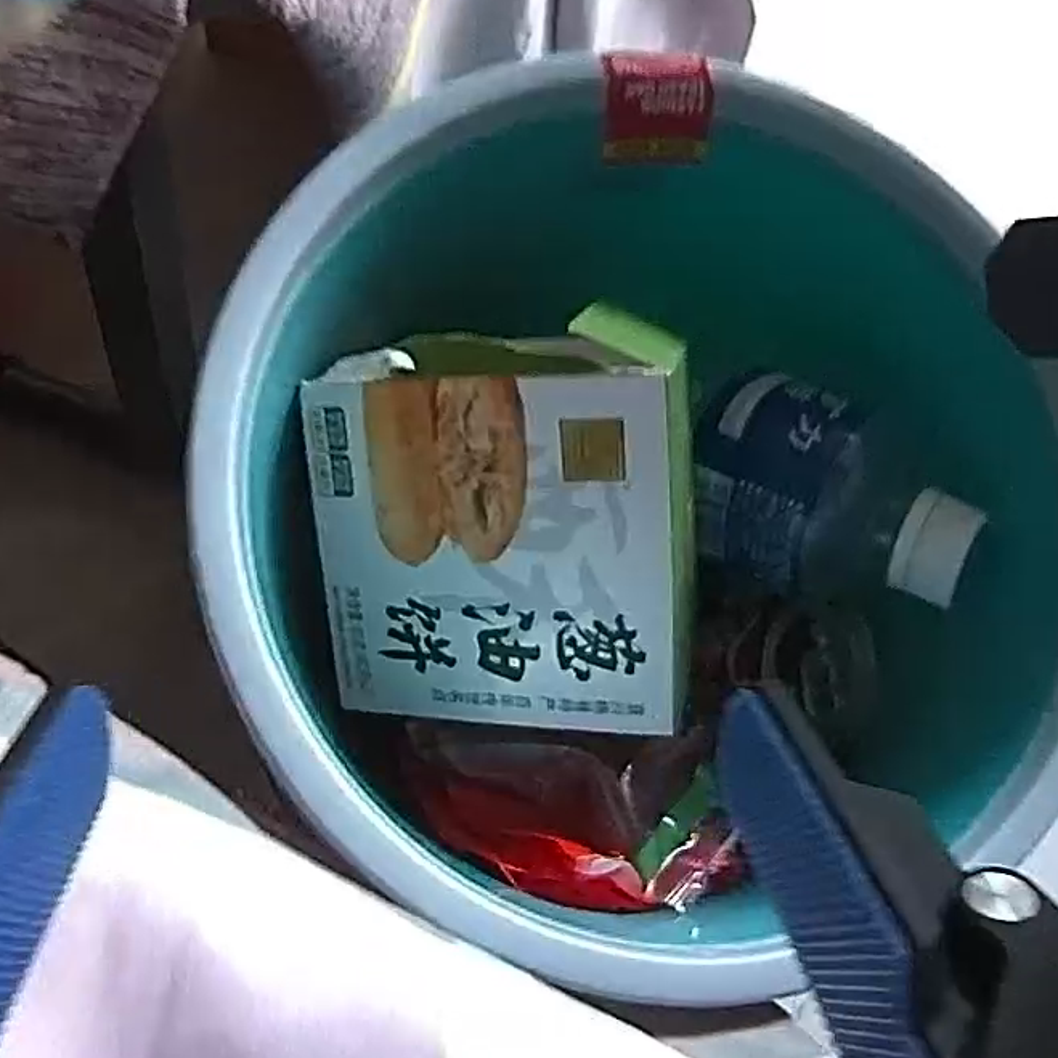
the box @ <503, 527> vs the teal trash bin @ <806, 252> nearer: box
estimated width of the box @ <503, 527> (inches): 3.8
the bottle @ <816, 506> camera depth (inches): 10.1
